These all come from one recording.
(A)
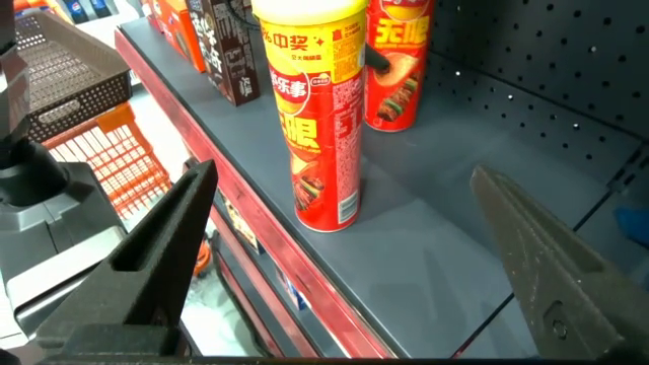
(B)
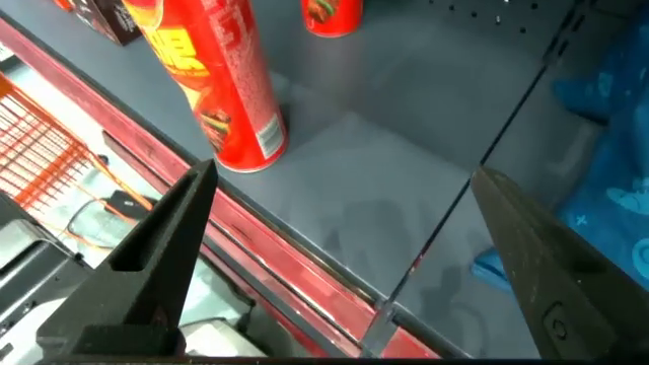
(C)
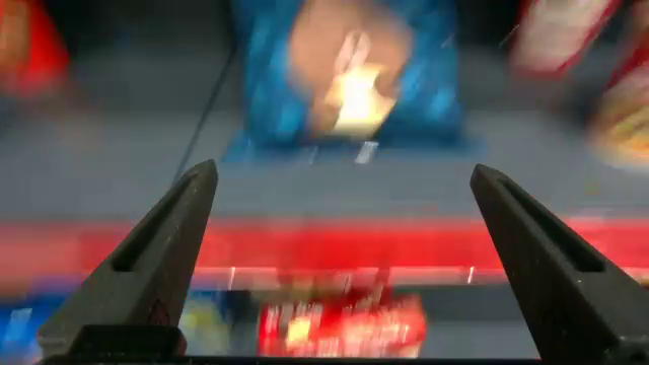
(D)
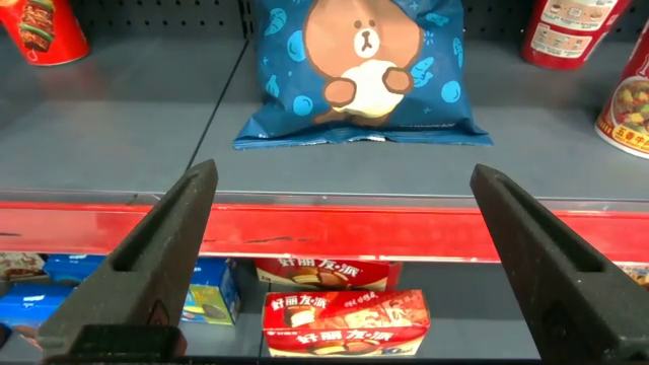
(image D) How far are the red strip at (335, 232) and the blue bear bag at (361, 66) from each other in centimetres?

~12.3 centimetres

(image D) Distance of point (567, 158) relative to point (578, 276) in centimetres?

Estimated: 24.8 centimetres.

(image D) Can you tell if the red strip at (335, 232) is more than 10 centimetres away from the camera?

yep

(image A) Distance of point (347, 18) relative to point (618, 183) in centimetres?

About 33.7 centimetres.

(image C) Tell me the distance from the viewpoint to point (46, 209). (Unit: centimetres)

It's roughly 24.0 centimetres from the lens.

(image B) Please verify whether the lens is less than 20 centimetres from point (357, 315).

nope

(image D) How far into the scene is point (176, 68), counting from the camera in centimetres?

Maybe 38.0 centimetres.

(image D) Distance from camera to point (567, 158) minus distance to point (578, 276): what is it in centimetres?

19.9 centimetres farther.

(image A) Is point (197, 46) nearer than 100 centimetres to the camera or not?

yep

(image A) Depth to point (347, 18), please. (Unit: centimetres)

Maybe 19.3 centimetres.

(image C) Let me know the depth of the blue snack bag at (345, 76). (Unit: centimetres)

About 24.0 centimetres.

